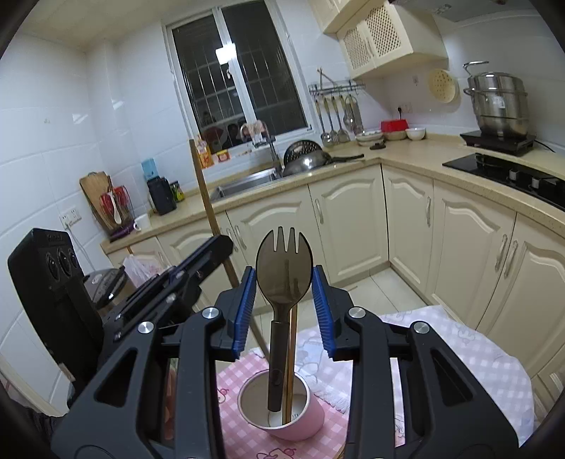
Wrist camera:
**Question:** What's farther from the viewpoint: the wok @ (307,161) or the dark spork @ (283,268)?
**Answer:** the wok

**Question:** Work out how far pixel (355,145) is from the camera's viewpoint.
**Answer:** approx. 152 centimetres

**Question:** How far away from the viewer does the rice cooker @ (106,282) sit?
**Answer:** approx. 62 centimetres

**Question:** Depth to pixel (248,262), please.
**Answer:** approx. 118 centimetres

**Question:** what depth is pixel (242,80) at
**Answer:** approx. 141 centimetres

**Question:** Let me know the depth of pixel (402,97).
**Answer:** approx. 133 centimetres

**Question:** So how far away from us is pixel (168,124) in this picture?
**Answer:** approx. 134 centimetres

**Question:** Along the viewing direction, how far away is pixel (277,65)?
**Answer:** approx. 140 centimetres

